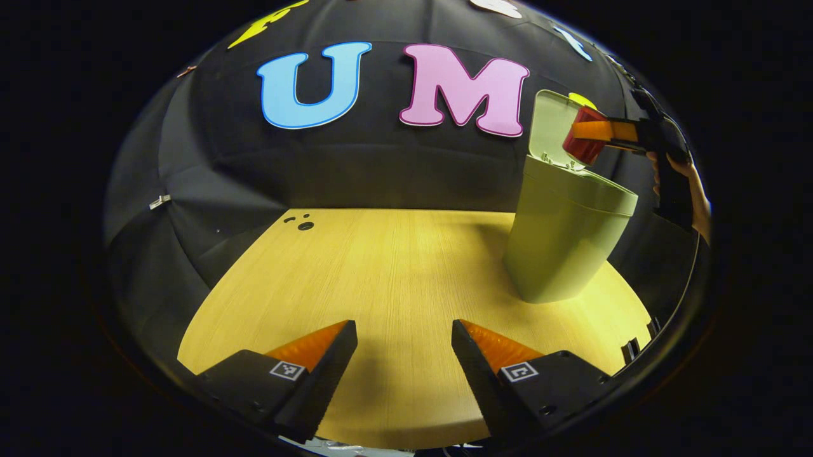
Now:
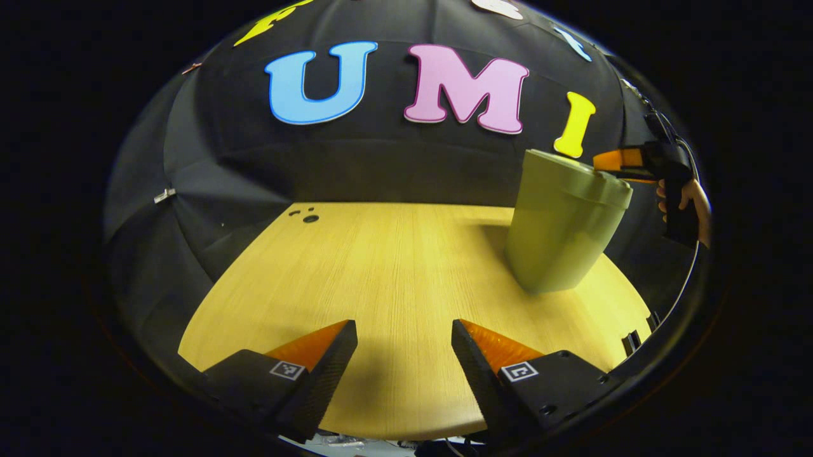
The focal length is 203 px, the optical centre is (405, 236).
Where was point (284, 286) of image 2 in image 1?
[278, 295]
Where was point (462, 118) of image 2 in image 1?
[460, 121]
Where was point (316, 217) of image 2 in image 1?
[311, 224]
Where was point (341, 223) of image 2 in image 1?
[337, 229]
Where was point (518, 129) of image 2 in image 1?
[518, 132]
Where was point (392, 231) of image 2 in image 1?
[388, 238]
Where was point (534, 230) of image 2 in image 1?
[535, 235]
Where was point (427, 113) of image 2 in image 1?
[424, 116]
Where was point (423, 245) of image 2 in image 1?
[421, 253]
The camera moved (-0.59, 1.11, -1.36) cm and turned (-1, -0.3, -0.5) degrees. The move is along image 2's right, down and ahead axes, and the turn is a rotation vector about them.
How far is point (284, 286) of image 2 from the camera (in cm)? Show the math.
In image 1: (278, 295)
Lens distortion: too large to triangulate
Depth by eye ≈ 36.1 cm
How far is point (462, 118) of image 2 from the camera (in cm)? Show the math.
In image 1: (460, 121)
Lens distortion: too large to triangulate
Depth by eye ≈ 46.8 cm
